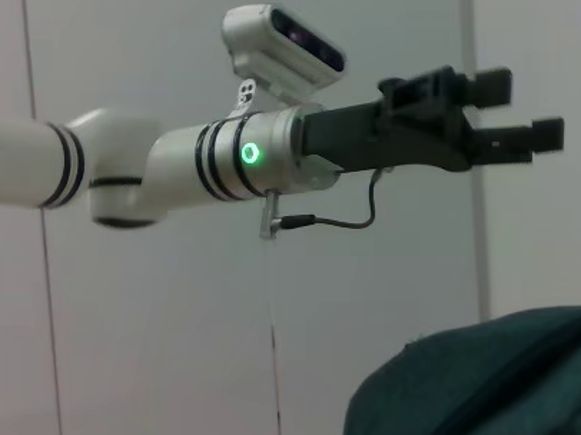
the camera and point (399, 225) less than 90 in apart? Yes
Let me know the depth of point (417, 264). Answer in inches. Estimated at 52.7 in.
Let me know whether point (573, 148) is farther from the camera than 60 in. No
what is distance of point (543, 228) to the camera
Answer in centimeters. 110.0 cm, roughly.
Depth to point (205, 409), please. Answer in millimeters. About 1347 mm from the camera.
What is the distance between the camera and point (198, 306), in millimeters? It's 1333 mm away.
